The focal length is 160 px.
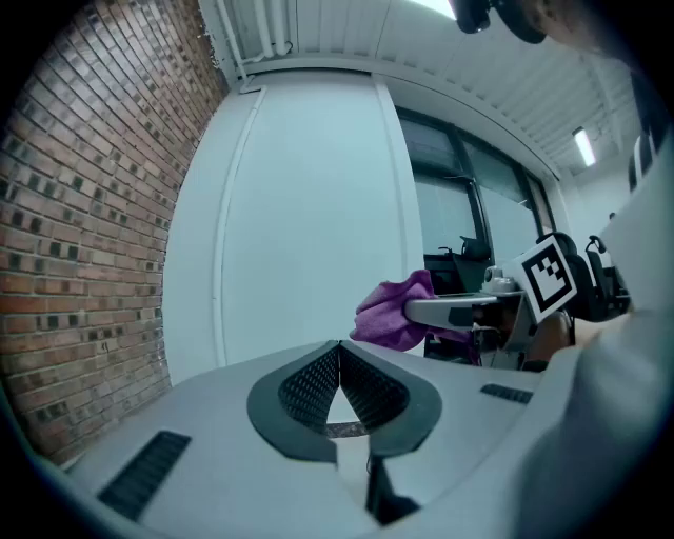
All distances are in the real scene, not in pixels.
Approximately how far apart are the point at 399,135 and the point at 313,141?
580 millimetres

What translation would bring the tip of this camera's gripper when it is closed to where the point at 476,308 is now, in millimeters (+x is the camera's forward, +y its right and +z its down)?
(15, 130, -9)

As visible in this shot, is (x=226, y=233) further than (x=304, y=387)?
Yes

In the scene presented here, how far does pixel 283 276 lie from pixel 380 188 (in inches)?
26.00

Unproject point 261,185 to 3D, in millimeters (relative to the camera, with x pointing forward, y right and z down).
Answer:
(724, -387, -405)

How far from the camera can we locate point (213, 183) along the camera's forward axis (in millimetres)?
704

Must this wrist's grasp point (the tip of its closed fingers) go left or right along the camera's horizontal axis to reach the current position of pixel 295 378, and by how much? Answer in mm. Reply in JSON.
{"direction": "left", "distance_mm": 28}

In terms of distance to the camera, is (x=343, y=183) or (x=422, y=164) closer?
(x=343, y=183)

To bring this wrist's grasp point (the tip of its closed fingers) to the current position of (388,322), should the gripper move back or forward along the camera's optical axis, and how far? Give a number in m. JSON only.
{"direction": "forward", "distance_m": 0.067}

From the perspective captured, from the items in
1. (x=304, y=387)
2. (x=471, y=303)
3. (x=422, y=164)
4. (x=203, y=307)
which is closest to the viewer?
(x=304, y=387)

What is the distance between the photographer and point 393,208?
0.78m

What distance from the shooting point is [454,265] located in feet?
3.58

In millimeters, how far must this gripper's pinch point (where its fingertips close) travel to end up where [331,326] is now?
603

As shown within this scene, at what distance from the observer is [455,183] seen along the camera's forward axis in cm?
133.9

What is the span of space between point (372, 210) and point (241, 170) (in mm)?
745

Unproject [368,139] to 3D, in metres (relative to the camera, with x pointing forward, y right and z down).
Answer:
(0.831, 0.191, -0.779)

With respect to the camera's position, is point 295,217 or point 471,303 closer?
point 471,303

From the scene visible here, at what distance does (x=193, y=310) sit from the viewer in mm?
605

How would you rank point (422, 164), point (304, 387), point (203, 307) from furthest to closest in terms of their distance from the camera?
point (422, 164) → point (203, 307) → point (304, 387)

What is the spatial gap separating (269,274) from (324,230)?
0.32 meters

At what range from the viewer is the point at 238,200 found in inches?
27.64

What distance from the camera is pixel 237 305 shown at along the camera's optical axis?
0.64 m

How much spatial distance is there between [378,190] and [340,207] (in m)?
0.24

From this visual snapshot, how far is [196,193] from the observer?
2.264ft

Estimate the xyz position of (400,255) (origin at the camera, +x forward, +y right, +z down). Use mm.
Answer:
(745, 309, -46)

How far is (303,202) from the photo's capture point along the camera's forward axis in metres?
0.73

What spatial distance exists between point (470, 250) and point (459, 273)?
246 millimetres
